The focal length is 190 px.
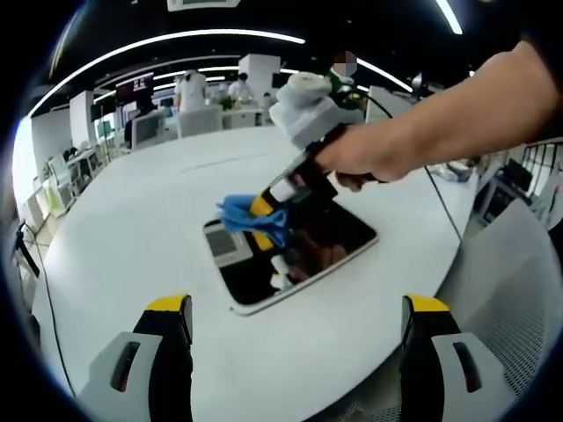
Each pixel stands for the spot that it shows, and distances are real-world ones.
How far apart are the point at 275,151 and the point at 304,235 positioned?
1.424 feet

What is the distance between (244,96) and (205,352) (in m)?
3.715

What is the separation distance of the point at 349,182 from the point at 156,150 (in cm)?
90.9

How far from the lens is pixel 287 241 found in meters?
0.251

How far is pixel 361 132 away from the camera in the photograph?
15.6cm

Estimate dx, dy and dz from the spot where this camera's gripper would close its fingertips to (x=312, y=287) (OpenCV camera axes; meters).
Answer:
(0.025, 0.030, 0.073)

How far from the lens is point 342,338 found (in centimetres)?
14.7

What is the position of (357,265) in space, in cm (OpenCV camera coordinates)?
(8.4, 6.6, 22.5)

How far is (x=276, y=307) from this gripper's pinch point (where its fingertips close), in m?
0.068

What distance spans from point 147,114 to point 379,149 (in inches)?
83.45

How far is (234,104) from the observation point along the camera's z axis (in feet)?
9.182

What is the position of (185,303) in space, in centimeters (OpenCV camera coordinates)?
(-6.0, 4.9, 8.3)

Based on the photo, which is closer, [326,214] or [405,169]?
[405,169]

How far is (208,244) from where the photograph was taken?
0.234 m

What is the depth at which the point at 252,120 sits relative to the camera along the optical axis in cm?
252.9

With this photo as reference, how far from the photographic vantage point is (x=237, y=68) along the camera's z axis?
456.5 centimetres

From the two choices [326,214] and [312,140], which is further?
[326,214]

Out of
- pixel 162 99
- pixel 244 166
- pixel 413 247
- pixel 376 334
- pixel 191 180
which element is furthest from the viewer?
pixel 162 99

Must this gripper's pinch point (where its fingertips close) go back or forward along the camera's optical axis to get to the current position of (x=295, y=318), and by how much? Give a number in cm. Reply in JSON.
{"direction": "forward", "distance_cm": 4.1}

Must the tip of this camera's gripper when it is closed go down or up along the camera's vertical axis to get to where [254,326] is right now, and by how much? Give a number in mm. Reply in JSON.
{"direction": "down", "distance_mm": 57}

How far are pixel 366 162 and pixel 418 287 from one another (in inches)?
6.94

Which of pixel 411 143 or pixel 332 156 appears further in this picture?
pixel 332 156

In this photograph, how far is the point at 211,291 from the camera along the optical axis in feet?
0.594

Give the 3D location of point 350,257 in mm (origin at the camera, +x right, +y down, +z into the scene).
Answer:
(76, 55, 233)

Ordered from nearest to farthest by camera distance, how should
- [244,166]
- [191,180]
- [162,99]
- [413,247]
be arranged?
[413,247]
[191,180]
[244,166]
[162,99]

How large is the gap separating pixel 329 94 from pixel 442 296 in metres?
0.290

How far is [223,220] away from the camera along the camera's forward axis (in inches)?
10.85
